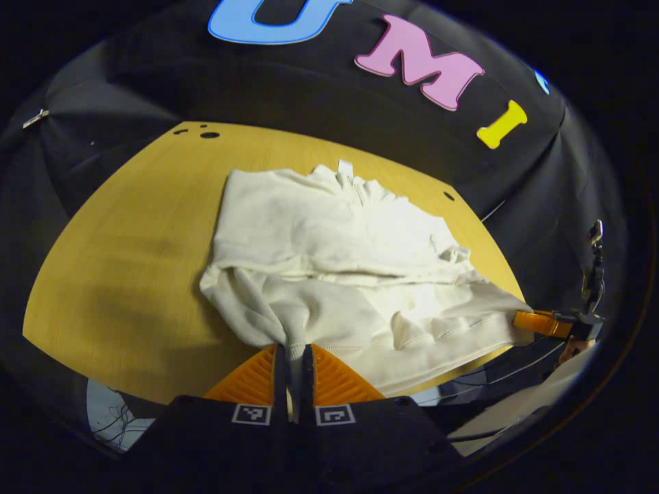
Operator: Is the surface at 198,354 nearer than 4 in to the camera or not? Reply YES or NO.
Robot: NO
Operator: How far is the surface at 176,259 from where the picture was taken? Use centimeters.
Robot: That's 21.6 cm.
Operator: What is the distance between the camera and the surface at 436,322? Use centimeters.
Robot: Somewhere near 22.7 cm.
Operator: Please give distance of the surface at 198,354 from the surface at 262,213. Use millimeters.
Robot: 220 mm or so.
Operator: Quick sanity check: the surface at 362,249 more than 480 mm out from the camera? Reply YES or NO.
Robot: NO
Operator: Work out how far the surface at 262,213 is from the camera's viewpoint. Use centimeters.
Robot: It's 29.4 cm away.
